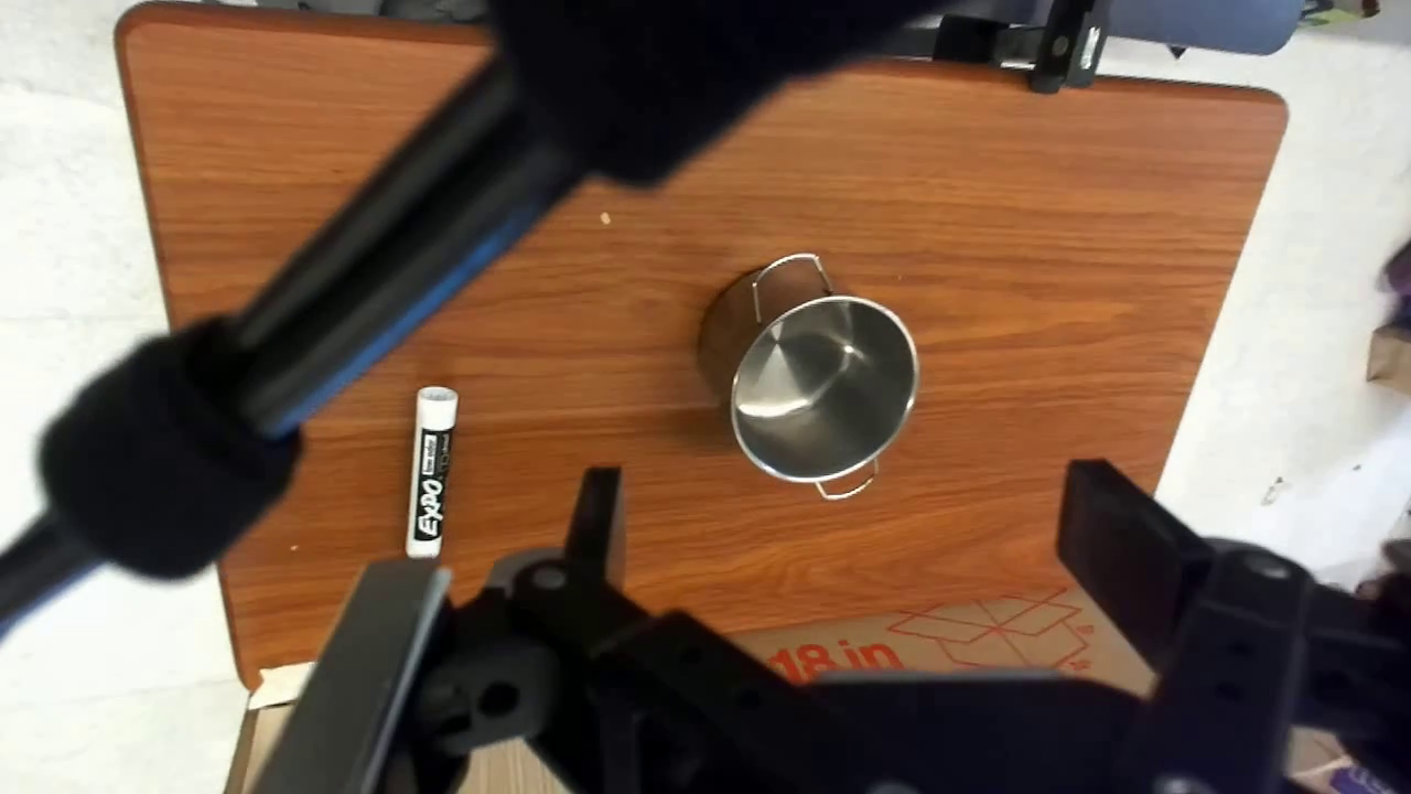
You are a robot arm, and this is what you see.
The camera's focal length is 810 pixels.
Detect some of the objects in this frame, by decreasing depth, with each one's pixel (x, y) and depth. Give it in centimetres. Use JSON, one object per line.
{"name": "brown cardboard box", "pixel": [1064, 631], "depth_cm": 54.2}
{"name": "stainless steel pot", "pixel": [815, 381], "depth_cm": 44.6}
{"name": "white Expo marker", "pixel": [437, 407], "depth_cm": 37.5}

